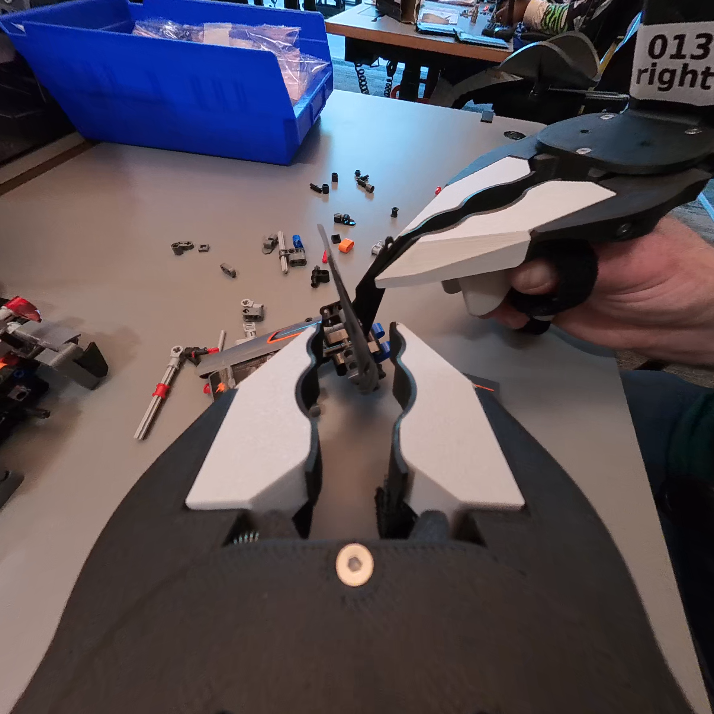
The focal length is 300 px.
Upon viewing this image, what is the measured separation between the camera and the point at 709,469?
0.225 metres

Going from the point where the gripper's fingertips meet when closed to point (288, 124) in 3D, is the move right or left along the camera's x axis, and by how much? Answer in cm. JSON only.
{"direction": "left", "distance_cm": 7.5}

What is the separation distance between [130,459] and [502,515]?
19.0 centimetres

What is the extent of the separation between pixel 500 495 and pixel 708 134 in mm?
181

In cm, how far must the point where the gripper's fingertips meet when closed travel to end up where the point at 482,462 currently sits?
9.5

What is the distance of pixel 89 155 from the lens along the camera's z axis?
1.160ft

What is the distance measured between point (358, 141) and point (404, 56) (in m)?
1.266

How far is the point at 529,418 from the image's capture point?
0.641ft

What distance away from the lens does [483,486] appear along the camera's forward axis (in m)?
0.065

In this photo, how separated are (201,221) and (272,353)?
0.202 meters

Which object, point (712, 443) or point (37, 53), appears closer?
point (712, 443)

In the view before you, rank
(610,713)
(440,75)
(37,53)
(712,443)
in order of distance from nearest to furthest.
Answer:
(610,713), (712,443), (37,53), (440,75)

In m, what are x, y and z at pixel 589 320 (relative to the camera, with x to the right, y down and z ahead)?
(0.146, -0.023, 0.188)

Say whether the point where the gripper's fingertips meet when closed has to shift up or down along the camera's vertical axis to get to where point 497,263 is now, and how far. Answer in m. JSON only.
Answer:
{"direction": "up", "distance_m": 0.025}

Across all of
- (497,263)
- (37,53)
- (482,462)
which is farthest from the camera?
(37,53)

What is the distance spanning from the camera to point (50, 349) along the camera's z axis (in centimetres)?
17.0

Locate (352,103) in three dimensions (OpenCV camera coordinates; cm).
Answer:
(-0.8, -42.8, 50.5)

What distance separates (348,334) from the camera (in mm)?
142

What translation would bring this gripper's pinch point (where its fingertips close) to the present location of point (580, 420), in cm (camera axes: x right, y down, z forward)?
(14.7, 5.7, 4.5)

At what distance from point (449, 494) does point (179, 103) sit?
0.453m

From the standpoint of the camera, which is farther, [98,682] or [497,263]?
[497,263]

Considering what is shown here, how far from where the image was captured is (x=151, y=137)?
1.182ft

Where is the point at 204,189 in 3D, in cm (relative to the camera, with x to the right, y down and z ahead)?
(-16.7, -18.3, 32.8)

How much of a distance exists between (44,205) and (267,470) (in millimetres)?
406

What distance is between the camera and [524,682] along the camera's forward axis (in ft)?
0.125

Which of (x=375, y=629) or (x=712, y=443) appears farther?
(x=712, y=443)

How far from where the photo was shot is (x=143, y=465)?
0.166m
